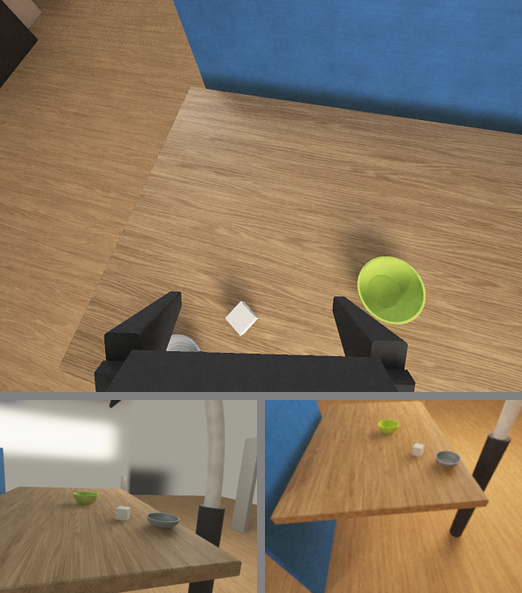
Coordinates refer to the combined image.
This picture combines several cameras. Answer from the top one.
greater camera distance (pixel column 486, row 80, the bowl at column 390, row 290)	pixel column 486, row 80
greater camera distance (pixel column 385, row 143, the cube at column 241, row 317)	pixel column 385, row 143
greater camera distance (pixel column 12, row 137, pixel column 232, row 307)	pixel column 12, row 137
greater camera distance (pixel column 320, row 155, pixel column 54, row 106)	pixel column 54, row 106
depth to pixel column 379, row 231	47 cm
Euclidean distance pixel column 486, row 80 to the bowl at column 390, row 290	43 cm
